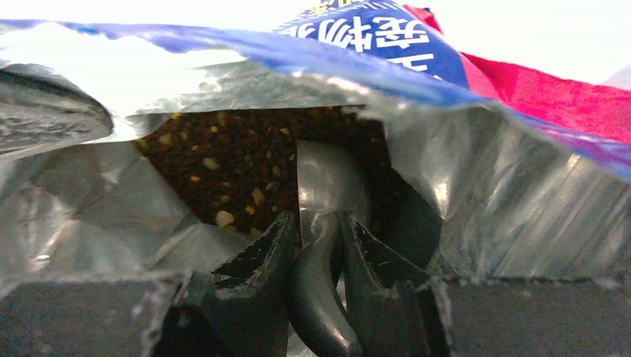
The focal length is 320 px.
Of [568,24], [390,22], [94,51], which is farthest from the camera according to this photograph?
[568,24]

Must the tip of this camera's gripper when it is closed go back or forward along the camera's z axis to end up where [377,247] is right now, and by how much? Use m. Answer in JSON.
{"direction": "back", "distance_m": 0.051}

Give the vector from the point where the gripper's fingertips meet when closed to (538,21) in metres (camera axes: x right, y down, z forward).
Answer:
(0.198, -0.159, 0.135)

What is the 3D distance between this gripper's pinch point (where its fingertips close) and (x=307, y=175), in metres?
0.029

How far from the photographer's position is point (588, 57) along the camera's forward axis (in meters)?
0.274

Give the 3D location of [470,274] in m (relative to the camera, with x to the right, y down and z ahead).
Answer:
(0.039, 0.025, 0.082)

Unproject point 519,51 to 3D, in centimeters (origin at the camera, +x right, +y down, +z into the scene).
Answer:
(18.4, -11.6, 28.9)

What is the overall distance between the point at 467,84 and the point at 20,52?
10.4cm

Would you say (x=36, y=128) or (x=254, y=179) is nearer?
(x=36, y=128)

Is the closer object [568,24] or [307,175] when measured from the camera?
[307,175]

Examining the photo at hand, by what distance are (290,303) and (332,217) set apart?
0.067 meters

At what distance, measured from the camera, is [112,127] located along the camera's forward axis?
87mm

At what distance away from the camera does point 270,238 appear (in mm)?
108

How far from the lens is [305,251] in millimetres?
114

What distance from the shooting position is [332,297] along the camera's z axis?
0.090 m

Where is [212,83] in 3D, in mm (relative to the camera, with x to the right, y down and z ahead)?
(-25, -23, 76)

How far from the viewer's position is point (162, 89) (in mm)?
74

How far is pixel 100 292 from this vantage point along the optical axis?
34mm

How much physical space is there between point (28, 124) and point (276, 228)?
74mm

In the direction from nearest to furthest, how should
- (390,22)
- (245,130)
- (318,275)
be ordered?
(318,275) < (390,22) < (245,130)

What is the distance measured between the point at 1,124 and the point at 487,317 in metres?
0.097

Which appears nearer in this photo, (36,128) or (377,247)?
(36,128)

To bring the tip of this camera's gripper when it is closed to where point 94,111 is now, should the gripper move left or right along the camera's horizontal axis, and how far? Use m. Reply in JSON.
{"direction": "left", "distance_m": 0.054}

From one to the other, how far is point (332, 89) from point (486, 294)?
2.40 inches

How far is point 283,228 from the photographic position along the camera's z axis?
11.7cm

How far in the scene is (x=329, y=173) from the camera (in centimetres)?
17.2

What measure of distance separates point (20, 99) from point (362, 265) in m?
0.087
